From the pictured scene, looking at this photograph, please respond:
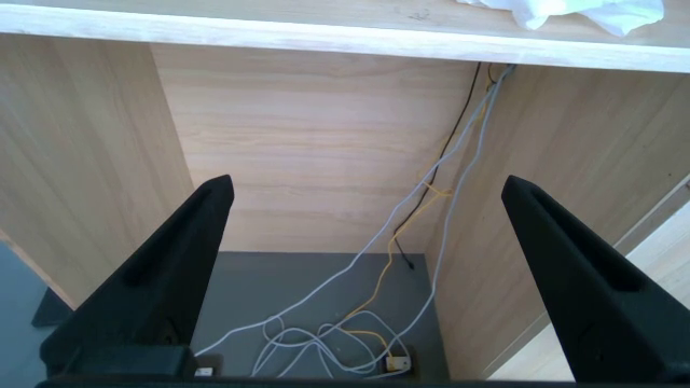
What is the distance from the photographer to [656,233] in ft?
1.433

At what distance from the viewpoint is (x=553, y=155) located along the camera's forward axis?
0.623m

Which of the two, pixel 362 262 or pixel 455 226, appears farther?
pixel 362 262

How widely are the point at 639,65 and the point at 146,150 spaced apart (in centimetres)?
78.7

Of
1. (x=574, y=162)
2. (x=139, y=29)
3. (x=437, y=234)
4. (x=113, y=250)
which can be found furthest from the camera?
(x=437, y=234)

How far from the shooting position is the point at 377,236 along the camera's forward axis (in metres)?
1.206

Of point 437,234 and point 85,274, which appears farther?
point 437,234

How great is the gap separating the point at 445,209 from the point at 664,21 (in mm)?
823

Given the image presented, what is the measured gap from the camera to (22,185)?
0.460m

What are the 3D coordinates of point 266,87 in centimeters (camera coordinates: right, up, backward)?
(-17.6, 25.7, -82.1)

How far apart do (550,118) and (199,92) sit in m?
0.712

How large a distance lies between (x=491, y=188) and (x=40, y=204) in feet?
2.657

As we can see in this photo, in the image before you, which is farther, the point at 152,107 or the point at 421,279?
the point at 421,279

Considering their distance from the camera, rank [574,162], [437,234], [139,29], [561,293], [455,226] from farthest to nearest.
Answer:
[437,234] > [455,226] > [574,162] > [139,29] > [561,293]

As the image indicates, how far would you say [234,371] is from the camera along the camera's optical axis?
1012mm

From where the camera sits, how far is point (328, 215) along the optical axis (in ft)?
3.702

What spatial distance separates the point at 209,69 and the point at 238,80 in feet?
0.205

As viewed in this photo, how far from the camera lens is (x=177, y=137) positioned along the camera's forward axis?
898 millimetres

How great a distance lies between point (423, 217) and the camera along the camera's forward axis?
1140 millimetres

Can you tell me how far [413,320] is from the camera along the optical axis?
1.125 metres

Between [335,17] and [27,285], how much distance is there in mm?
1334

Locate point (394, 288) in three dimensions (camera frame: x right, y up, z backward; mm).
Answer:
(157, -276, -1188)

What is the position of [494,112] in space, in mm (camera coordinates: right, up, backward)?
(331, 201, -817)
